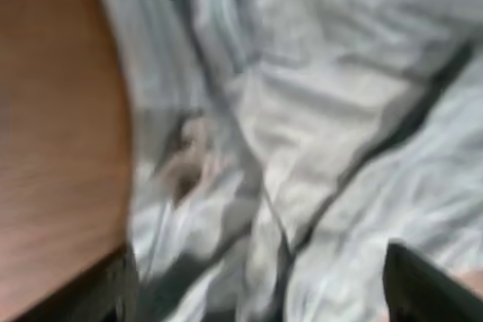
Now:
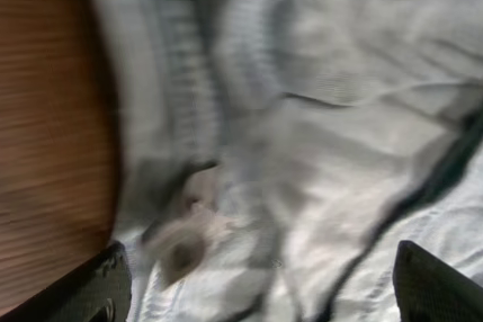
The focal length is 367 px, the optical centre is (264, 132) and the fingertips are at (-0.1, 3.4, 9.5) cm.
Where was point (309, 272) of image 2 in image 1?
[289, 205]
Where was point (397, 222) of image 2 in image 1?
[369, 164]
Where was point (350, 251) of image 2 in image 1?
[326, 188]
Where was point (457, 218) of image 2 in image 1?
[430, 165]
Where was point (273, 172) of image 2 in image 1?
[248, 119]
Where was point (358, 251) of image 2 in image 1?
[333, 189]
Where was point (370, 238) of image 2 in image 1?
[344, 178]
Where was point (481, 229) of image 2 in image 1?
[456, 176]
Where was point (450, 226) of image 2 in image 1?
[424, 172]
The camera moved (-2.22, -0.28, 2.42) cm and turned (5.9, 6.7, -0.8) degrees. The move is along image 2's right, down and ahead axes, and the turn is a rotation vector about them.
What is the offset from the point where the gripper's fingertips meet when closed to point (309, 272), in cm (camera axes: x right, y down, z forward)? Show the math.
In image 1: (289, 205)
Lens distortion: small
With the camera's turn undone = (289, 205) rotated by (-5.9, -6.7, 0.8) degrees = (245, 245)
Shift in x = 245 − 309 = -64 px
Pixels from centre = 245 − 264 = -19 px
Depth = (focal length × move right − pixels from centre × move ahead) / shift = (367 × (-2.22) − (-19) × 2.42) / (-64) = (-814.74 − (-45.98)) / (-64) = -768.76 / (-64) = 12.0 cm
Right of the camera = (x − centre x) × depth / focal length = (309 − 264) × 12.0 / 367 = 1.5 cm
Down from the camera = (y − centre y) × depth / focal length = (272 − 132) × 12.0 / 367 = 4.6 cm
Offset = (right, down, depth) − fingertips = (1.5, 4.6, 12.0) − (-0.1, 3.4, 9.5) = (1.6, 1.2, 2.5) cm
Between the fingers? no
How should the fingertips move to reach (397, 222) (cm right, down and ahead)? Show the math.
In image 1: (369, 164)
Lens distortion: small
With the camera's turn undone = (369, 164) rotated by (-5.9, -6.7, 0.8) degrees = (324, 202)
Shift in x = 324 − 397 = -73 px
Pixels from centre = 324 − 264 = 60 px
Depth = (focal length × move right − pixels from centre × move ahead) / shift = (367 × (-2.22) − 60 × 2.42) / (-73) = (-814.74 − 145.2) / (-73) = -959.94 / (-73) = 13.1 cm
Right of the camera = (x − centre x) × depth / focal length = (397 − 264) × 13.1 / 367 = 4.7 cm
Down from the camera = (y − centre y) × depth / focal length = (222 − 132) × 13.1 / 367 = 3.2 cm
Offset = (right, down, depth) − fingertips = (4.7, 3.2, 13.1) − (-0.1, 3.4, 9.5) = (4.8, -0.2, 3.6) cm
Between the fingers? no
